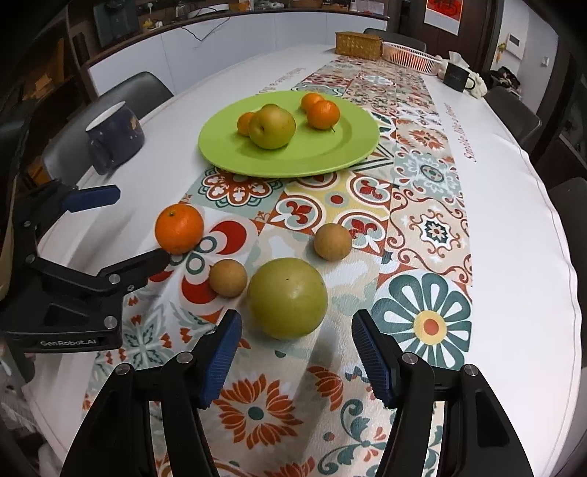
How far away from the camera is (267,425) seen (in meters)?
0.112

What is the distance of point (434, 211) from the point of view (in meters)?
0.194

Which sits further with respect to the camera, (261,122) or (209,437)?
(261,122)

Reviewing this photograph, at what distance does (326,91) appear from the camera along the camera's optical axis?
13.50 inches

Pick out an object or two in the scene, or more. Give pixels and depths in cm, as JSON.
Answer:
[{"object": "yellow-green pear", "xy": [272, 127], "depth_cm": 19.8}, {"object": "large green fruit", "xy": [287, 297], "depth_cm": 11.3}, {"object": "green plate", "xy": [330, 154], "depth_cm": 21.2}]

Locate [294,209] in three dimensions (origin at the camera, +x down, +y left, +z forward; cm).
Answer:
(-3.8, 0.2, 19.4)

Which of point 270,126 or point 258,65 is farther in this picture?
point 258,65

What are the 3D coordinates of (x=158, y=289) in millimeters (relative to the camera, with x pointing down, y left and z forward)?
(30, 113, 159)

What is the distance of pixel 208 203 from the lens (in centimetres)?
20.2

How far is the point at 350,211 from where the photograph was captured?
19.3cm

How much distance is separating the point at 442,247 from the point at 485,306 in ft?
0.230

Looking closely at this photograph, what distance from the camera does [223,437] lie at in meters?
0.106

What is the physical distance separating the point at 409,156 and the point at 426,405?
10.63 inches

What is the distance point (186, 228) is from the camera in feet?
0.510

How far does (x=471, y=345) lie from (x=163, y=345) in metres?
0.238

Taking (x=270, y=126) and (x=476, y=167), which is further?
(x=476, y=167)

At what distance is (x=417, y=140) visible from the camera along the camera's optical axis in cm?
26.0

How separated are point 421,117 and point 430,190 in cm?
21.4
